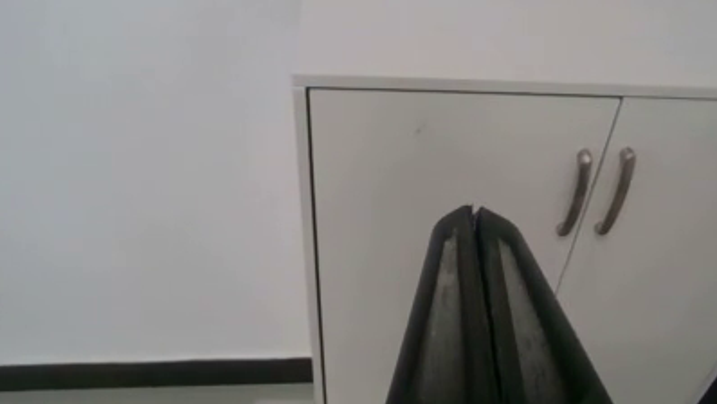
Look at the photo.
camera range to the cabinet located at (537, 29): 19.6 inches
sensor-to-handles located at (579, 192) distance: 18.5 inches
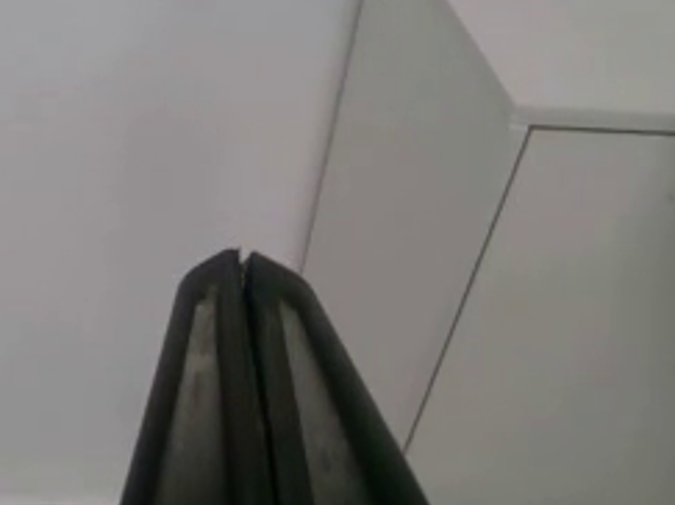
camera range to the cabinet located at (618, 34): 18.9 inches
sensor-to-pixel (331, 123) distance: 28.0 inches
